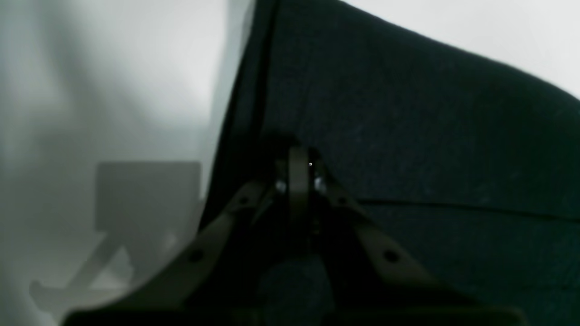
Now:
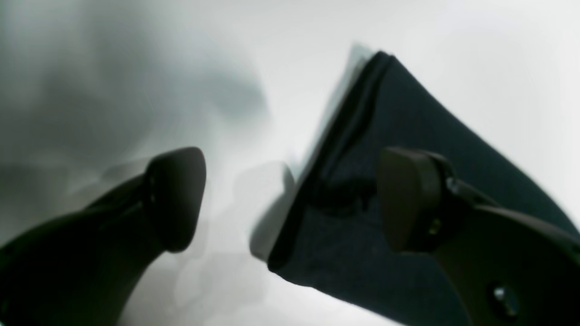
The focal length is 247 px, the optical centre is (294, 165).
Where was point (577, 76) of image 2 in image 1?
out of view
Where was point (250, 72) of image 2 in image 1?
[106, 54]
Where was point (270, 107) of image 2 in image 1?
[150, 102]
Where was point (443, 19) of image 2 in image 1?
out of view
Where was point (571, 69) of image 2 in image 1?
out of view
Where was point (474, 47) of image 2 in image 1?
out of view
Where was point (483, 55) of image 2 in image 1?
out of view
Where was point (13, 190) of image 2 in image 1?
out of view
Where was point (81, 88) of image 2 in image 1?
out of view
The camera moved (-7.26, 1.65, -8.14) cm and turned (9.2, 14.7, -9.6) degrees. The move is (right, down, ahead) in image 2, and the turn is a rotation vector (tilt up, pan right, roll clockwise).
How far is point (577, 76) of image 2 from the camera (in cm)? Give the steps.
In image 1: out of view, so can't triangulate
Depth by eye ≈ 28.9 cm
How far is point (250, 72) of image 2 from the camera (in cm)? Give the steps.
In image 1: (106, 54)
Lens distortion: small
Corrected for the turn = (106, 54) rotated by (-9.2, -14.7, 9.6) degrees = (26, 37)
Parallax in x = 26 - 250 = -224 px
Pixels from centre = 26 - 294 = -268 px
Depth = (focal length · move right - pixels from centre · move ahead) / parallax = (247 · (-7.26) - (-268) · (-8.14)) / (-224) = (-1793.22 - 2181.52) / (-224) = -3974.74 / (-224) = 17.7 cm
